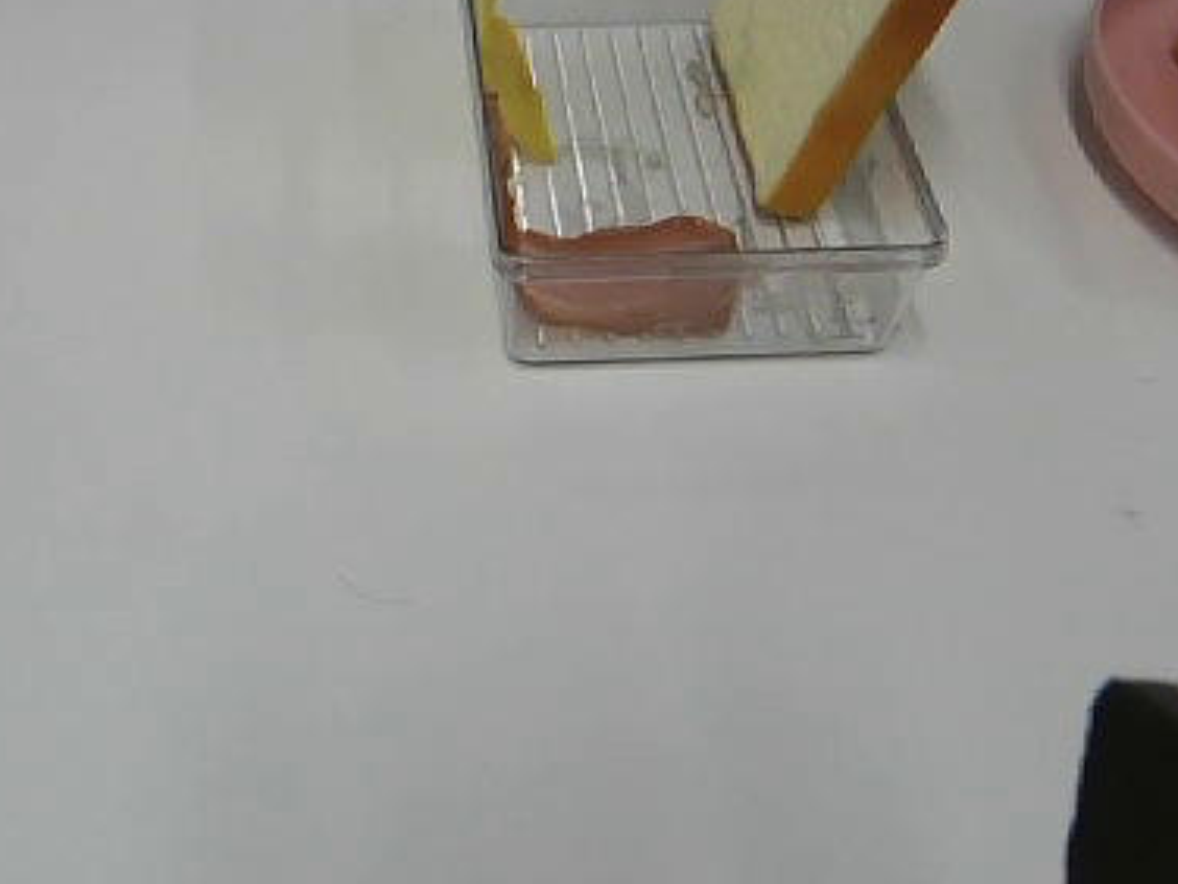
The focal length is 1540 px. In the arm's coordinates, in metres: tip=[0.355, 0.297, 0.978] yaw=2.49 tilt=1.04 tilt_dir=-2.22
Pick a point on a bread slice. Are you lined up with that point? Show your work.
Bread slice: pixel (828, 14)
Where the gripper would land if lowered straight down: below the image
Gap right in the image ≈ 0.125 m
Gap up in the image ≈ 0.351 m
Image right, in the arm's axes = (cos(yaw), sin(yaw)) = (cos(2.49), sin(2.49)) = (-0.795, 0.606)
Image up, in the arm's axes = (-sin(yaw), cos(yaw)) = (-0.606, -0.795)
Move = gap right × image right + gap up × image up = 0.125 × (-0.795, 0.606) + 0.351 × (-0.606, -0.795) = (-0.312, -0.203) m
New position = tip + move = (0.355, 0.297) + (-0.312, -0.203) = (0.043, 0.094) m
Length of the move = √((-0.312)² + (-0.203)²) = 0.372 m
Lined up (within 0.02 m)? 0.372 ≥ 0.02, so no
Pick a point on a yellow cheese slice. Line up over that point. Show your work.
Yellow cheese slice: pixel (502, 54)
Where the gripper would land if lowered straight down: below the image
Gap right in the image ≈ 0.023 m
Gap up in the image ≈ 0.365 m
Image right, in the arm's axes = (cos(yaw), sin(yaw)) = (cos(2.49), sin(2.49)) = (-0.795, 0.606)
Image up, in the arm's axes = (-sin(yaw), cos(yaw)) = (-0.606, -0.795)
Move = gap right × image right + gap up × image up = 0.023 × (-0.795, 0.606) + 0.365 × (-0.606, -0.795) = (-0.239, -0.276) m
New position = tip + move = (0.355, 0.297) + (-0.239, -0.276) = (0.116, 0.021) m
Length of the move = √((-0.239)² + (-0.276)²) = 0.365 m
Already lined up (within 0.02 m)? 0.365 ≥ 0.02, so no
